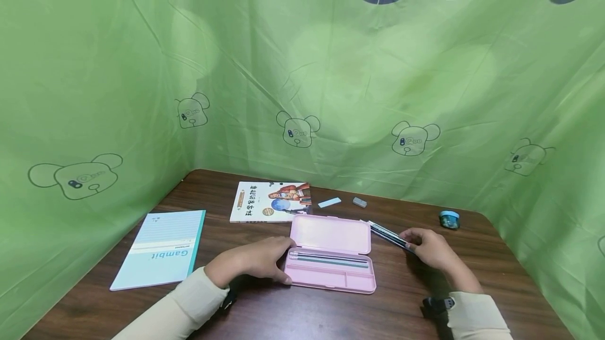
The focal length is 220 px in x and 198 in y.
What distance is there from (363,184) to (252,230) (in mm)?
382

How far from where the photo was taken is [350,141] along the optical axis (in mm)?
615

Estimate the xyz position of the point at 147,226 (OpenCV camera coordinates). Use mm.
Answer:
(-399, 160, 560)

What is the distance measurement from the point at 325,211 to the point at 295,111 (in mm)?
333

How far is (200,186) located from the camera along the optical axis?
2.314 feet

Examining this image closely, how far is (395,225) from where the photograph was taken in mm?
642

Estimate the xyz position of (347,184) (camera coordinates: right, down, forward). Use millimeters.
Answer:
(145, 56, 729)

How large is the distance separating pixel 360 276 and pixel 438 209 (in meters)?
0.422

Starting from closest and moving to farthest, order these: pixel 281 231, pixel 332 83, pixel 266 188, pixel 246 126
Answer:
pixel 332 83, pixel 281 231, pixel 246 126, pixel 266 188

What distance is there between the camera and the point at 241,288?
0.468 meters

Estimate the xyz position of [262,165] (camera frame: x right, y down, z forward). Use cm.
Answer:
(-13.8, -1.4, 72.5)

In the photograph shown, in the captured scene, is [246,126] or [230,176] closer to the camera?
[246,126]

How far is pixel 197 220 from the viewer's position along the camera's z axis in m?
0.585

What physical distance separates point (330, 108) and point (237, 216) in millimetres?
404

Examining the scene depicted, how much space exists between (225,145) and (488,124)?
2.377ft

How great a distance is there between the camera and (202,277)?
358mm

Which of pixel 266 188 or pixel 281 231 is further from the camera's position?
pixel 266 188

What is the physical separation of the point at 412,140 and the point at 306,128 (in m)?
0.292

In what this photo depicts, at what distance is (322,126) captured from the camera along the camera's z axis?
59.5 centimetres

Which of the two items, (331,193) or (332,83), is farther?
(331,193)

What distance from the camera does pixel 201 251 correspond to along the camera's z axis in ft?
1.722

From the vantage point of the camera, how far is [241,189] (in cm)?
69.5

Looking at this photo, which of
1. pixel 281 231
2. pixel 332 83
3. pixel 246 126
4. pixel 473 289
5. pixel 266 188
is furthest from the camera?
pixel 266 188
